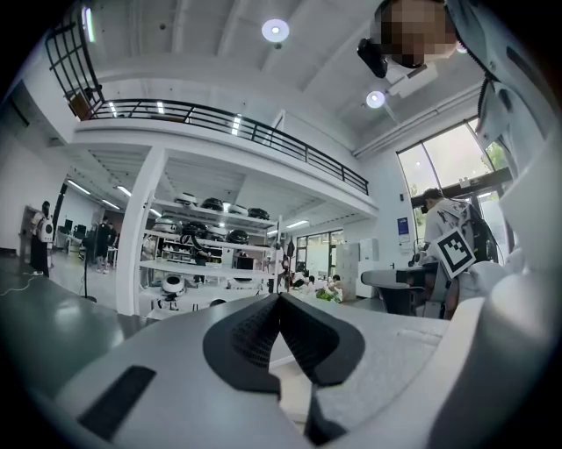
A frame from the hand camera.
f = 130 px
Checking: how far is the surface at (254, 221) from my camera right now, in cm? Approx. 199 centimeters.
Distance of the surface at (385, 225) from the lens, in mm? Approx. 3237 millimeters.
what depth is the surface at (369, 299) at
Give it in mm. Approx. 2948 millimeters.
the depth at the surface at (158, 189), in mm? Approx. 2722 millimeters.
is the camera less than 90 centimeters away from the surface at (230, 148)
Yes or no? No.
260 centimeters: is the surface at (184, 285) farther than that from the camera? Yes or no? No.
